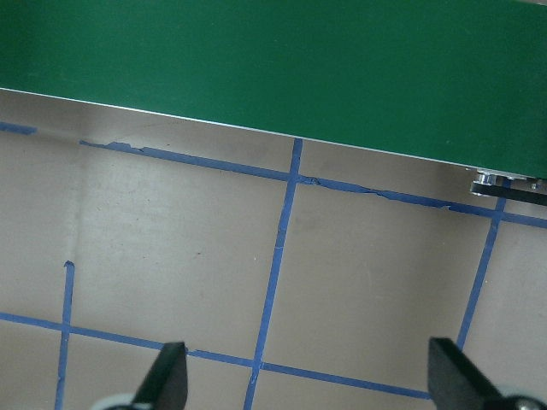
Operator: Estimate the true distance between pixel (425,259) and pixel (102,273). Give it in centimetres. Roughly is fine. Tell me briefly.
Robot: Close to 39 centimeters.
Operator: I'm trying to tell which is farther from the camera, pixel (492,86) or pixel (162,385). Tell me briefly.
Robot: It would be pixel (492,86).
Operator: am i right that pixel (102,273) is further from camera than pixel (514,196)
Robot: yes
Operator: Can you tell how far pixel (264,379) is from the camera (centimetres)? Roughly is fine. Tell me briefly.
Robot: 50 centimeters or so.
